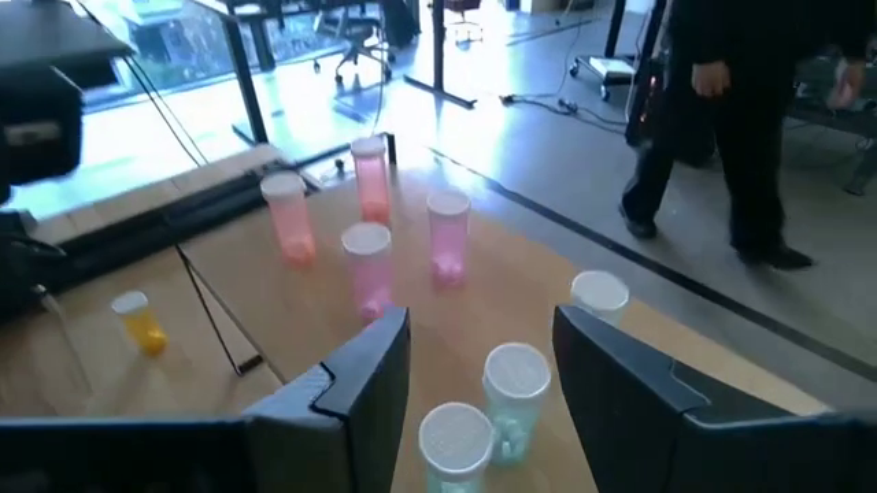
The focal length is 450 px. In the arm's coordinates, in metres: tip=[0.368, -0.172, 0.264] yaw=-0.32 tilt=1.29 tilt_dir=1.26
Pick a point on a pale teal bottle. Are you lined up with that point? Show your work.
Pale teal bottle: pixel (515, 381)
Spot straight below the gripper: (480, 459)
Offset right in the picture ≈ 0.015 m
Offset up in the picture ≈ 0.030 m
Picture right, in the arm's axes = (cos(yaw), sin(yaw)) = (cos(-0.32), sin(-0.32)) = (0.949, -0.315)
Picture up, in the arm's axes = (-sin(yaw), cos(yaw)) = (0.315, 0.949)
Move = offset right × picture right + offset up × picture up = 0.015 × (0.949, -0.315) + 0.030 × (0.315, 0.949) = (0.024, 0.024) m
Target = tip + move = (0.368, -0.172) + (0.024, 0.024) = (0.392, -0.148) m
Length of the move = √(0.024² + 0.024²) = 0.034 m
Lined up (within 0.02 m)? 0.034 ≥ 0.02, so no
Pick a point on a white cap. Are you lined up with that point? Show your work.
White cap: pixel (455, 437)
Spot straight below the gripper: (480, 459)
Offset right in the picture ≈ -0.009 m
Offset up in the picture ≈ 0.008 m
Picture right, in the arm's axes = (cos(yaw), sin(yaw)) = (cos(-0.32), sin(-0.32)) = (0.949, -0.315)
Picture up, in the arm's axes = (-sin(yaw), cos(yaw)) = (0.315, 0.949)
Move = offset right × picture right + offset up × picture up = -0.009 × (0.949, -0.315) + 0.008 × (0.315, 0.949) = (-0.006, 0.010) m
Target = tip + move = (0.368, -0.172) + (-0.006, 0.010) = (0.362, -0.162) m
Length of the move = √((-0.006)² + 0.010²) = 0.012 m
Lined up (within 0.02 m)? 0.012 < 0.02, so yes
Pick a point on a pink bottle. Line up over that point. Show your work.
Pink bottle: pixel (281, 185)
Spot straight below the gripper: (480, 459)
Offset right in the picture ≈ -0.118 m
Offset up in the picture ≈ 0.176 m
Picture right, in the arm's axes = (cos(yaw), sin(yaw)) = (cos(-0.32), sin(-0.32)) = (0.949, -0.315)
Picture up, in the arm's axes = (-sin(yaw), cos(yaw)) = (0.315, 0.949)
Move = offset right × picture right + offset up × picture up = -0.118 × (0.949, -0.315) + 0.176 × (0.315, 0.949) = (-0.057, 0.204) m
Target = tip + move = (0.368, -0.172) + (-0.057, 0.204) = (0.311, 0.032) m
Length of the move = √((-0.057)² + 0.204²) = 0.212 m
Lined up before moving (within 0.02 m)? 0.212 ≥ 0.02, so no
